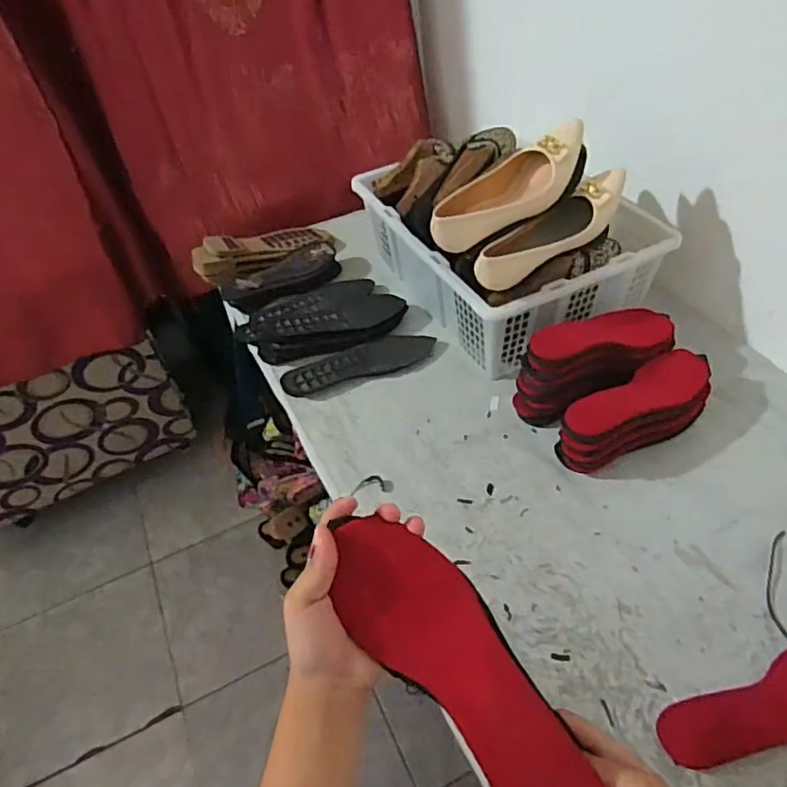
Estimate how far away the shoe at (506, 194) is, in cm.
77.3
